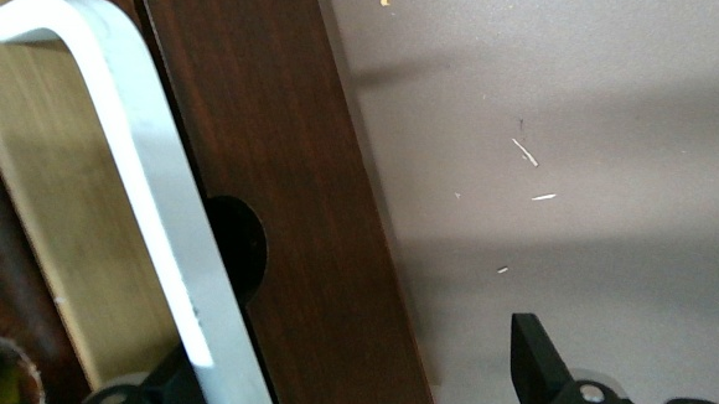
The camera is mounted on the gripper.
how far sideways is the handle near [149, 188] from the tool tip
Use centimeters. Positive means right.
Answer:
-4.6
